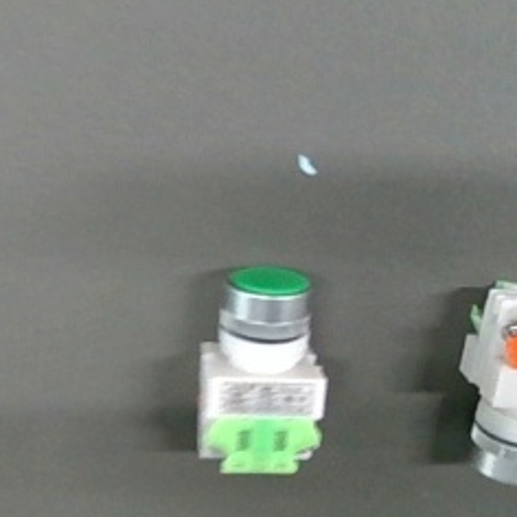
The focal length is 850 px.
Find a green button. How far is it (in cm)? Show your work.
Location: (277, 281)
Endpoints: (228, 282), (307, 282)
Apparent size = 307 - 228 = 79 px
True size ≈ 2.5 cm
Distance from the camera = focal length · true size / apparent size = 850 · 2.5 / 79 = 26.9 cm
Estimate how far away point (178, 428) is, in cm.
30.0
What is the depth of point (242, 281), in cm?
26.4
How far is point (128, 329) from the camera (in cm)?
28.6
